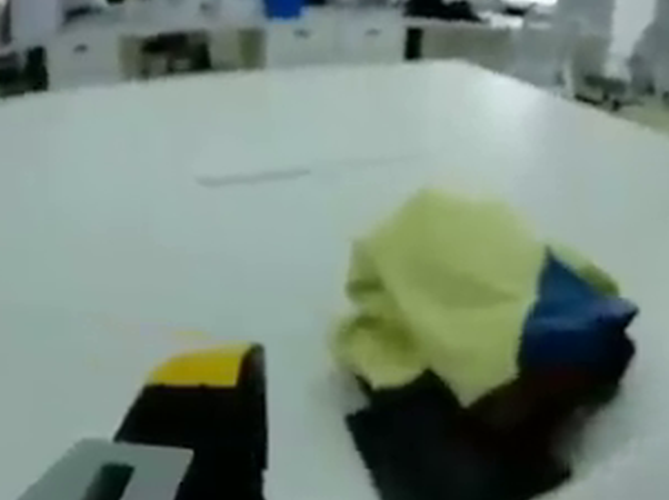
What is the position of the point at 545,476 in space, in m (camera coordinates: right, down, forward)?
(0.098, 0.125, 0.211)

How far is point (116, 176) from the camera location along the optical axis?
550mm

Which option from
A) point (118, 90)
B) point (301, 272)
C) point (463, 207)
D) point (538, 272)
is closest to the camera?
point (538, 272)

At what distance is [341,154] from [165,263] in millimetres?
294

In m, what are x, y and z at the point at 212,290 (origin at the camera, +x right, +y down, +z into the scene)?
(-0.098, 0.034, 0.369)

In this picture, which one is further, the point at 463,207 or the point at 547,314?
the point at 463,207

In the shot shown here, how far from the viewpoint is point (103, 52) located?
2.006 m

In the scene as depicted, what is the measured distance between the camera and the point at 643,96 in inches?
123.80

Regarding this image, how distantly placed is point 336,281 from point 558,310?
0.187 metres

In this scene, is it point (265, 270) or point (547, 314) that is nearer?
point (547, 314)

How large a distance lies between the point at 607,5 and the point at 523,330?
455.5 cm

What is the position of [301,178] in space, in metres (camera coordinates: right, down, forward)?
(-0.039, -0.080, 0.546)

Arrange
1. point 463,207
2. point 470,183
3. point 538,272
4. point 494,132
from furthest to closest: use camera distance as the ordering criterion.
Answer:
point 494,132
point 470,183
point 463,207
point 538,272

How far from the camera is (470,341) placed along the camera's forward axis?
0.753 feet

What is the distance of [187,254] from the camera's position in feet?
1.349

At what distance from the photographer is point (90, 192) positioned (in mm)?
513

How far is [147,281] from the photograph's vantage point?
14.79 inches

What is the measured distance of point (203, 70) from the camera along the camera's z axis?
4653mm

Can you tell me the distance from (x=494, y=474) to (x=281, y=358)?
149 millimetres

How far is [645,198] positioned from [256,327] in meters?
0.454

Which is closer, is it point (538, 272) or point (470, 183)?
point (538, 272)

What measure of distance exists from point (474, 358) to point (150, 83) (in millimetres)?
999

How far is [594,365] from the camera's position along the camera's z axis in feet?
0.703
